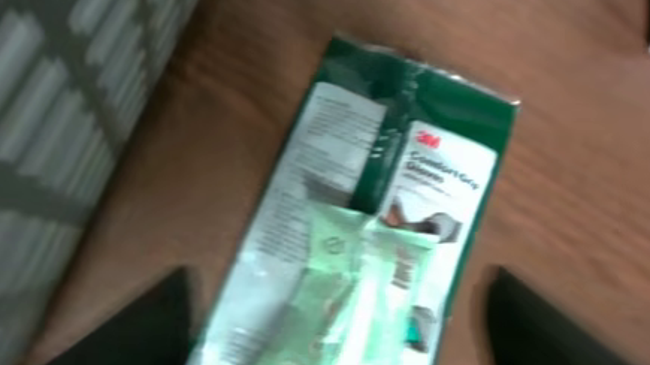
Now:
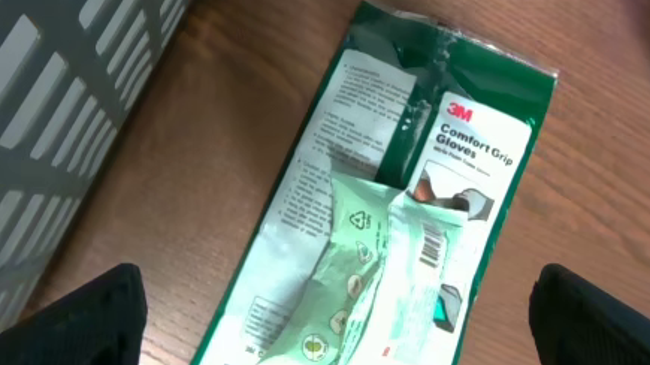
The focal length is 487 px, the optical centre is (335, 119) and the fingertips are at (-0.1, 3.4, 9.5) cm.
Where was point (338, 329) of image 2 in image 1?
[314, 352]
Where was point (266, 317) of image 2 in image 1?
[244, 344]
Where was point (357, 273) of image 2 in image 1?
[332, 297]
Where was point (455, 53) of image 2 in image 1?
[422, 83]
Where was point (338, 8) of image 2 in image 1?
[311, 43]
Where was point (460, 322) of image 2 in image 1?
[434, 343]
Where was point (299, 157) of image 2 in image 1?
[275, 187]
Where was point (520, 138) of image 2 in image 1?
[486, 163]
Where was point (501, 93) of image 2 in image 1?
[466, 121]
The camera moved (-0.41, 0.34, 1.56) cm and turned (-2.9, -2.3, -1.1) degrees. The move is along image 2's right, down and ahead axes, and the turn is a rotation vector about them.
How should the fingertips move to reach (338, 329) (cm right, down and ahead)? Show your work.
Same point in image 1: (314, 352)
Lens distortion: small
Without the rotation = (314, 352) rotated by (2.9, 2.3, 1.1) degrees = (330, 322)
Parallax in x = 330 - 338 = -8 px, too small to triangulate
Depth by eye ≈ 24.1 cm
Right of the camera = (x - centre x) × depth / focal length = (338 - 335) × 24.1 / 487 = 0.1 cm
Down from the camera = (y - centre y) × depth / focal length = (329 - 119) × 24.1 / 487 = 10.4 cm
Offset = (right, down, depth) - fingertips = (0.1, 10.4, 24.1) - (-0.1, 3.4, 9.5) = (0.2, 7.0, 14.6) cm
If I closed now, would that point be between the fingertips? no
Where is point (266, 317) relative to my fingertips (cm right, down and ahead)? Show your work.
Same point in image 1: (244, 344)
Lens distortion: small
Without the rotation = (244, 344) rotated by (2.9, 2.3, 1.1) degrees = (262, 312)
Parallax in y = 312 - 317 = -5 px, too small to triangulate
Depth by eye ≈ 26.0 cm
Right of the camera = (x - centre x) × depth / focal length = (266 - 335) × 26.0 / 487 = -3.7 cm
Down from the camera = (y - centre y) × depth / focal length = (317 - 119) × 26.0 / 487 = 10.6 cm
Offset = (right, down, depth) - fingertips = (-3.7, 10.6, 26.0) - (-0.1, 3.4, 9.5) = (-3.6, 7.2, 16.5) cm
If I closed now, would that point be between the fingertips? no
